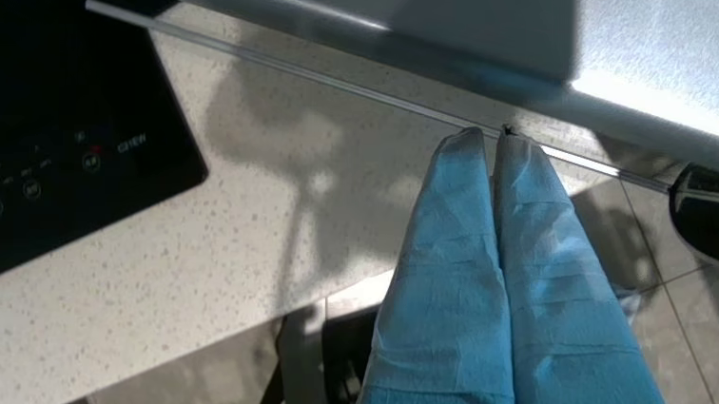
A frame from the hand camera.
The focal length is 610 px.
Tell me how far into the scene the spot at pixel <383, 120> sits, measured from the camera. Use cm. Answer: It's roughly 38.7cm from the lens.
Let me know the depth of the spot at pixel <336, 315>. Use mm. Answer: Somewhere near 1081mm.
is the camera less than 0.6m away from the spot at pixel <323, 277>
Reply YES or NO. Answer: YES
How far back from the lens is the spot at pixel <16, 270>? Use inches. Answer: Somewhere near 17.8in.
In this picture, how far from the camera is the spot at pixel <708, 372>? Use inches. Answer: I'd estimate 44.9in.
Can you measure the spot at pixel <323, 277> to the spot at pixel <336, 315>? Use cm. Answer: roughly 69.0cm
